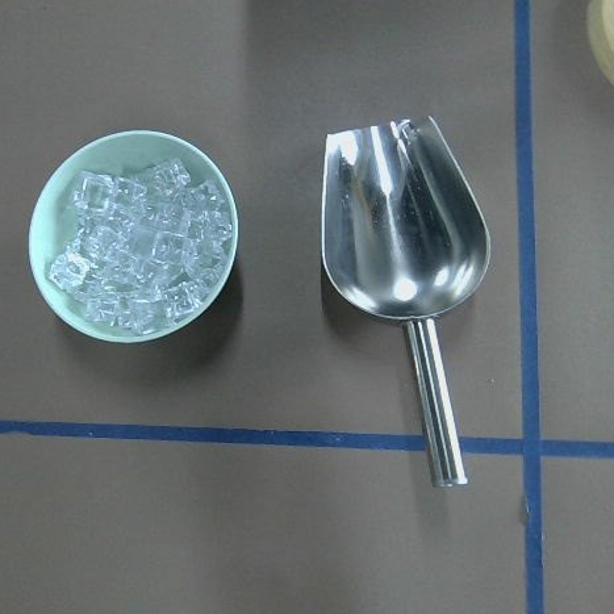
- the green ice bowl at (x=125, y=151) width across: 13.5 centimetres
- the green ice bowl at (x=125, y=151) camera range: 39.8 centimetres
